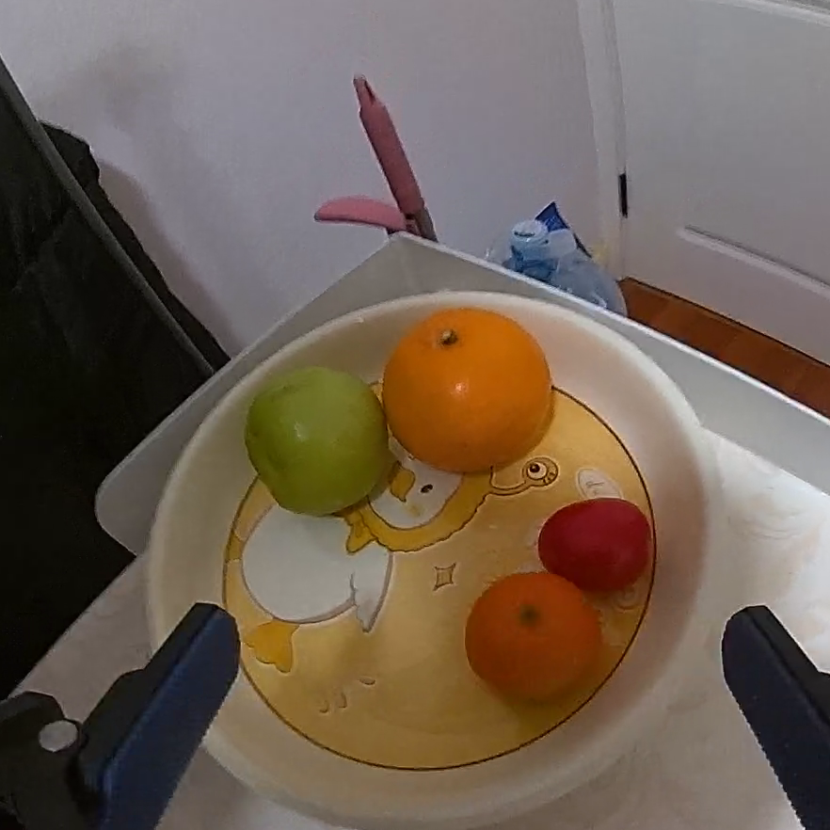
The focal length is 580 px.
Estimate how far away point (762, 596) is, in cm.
17.1
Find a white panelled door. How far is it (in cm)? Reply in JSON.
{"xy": [805, 71], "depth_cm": 68.0}
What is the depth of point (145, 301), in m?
0.440
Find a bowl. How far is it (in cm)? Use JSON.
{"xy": [682, 409], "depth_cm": 18.2}
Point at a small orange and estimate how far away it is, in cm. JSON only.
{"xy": [534, 635], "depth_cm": 14.8}
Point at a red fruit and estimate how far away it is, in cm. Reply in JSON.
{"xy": [598, 543], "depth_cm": 16.6}
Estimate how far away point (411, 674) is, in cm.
17.6
